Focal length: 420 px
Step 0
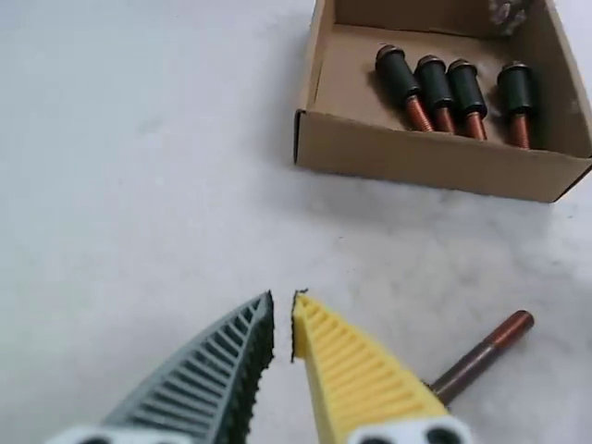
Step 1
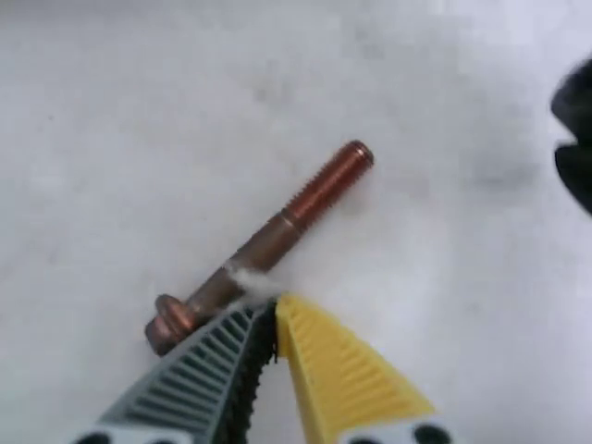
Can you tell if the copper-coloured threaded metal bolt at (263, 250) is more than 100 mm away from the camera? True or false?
True
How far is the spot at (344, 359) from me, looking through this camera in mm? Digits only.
97
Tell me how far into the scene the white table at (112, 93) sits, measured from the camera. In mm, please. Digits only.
126
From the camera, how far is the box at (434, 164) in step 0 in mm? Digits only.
246
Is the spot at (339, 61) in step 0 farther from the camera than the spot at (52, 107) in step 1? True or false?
True
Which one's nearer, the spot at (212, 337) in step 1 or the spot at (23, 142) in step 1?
spot at (212, 337) in step 1
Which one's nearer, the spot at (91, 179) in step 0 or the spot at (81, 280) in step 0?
spot at (81, 280) in step 0
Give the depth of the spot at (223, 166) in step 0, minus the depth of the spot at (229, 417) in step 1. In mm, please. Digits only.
171
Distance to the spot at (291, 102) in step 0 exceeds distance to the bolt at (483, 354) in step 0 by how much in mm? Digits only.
95
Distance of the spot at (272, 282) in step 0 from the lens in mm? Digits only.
212
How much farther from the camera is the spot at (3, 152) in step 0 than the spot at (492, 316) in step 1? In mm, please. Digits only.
112
